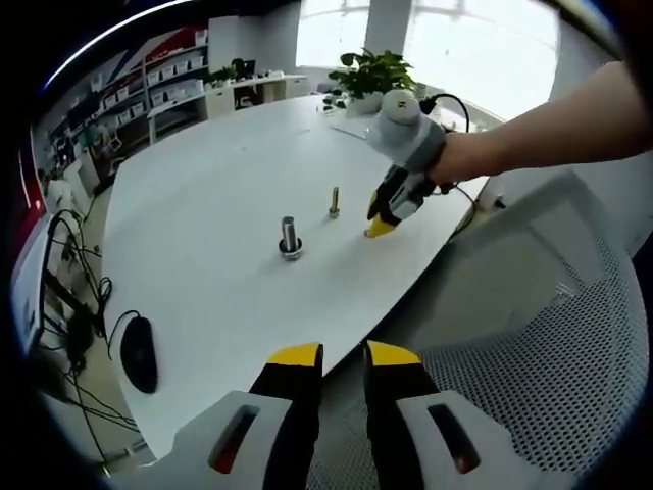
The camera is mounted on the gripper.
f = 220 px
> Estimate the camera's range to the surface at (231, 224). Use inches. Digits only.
13.9
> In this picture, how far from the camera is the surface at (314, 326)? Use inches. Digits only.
10.0
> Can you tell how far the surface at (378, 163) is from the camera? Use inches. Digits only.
21.3
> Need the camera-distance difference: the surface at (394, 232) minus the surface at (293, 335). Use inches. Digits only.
5.1
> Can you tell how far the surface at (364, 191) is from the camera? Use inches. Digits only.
17.6
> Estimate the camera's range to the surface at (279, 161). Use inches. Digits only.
20.0
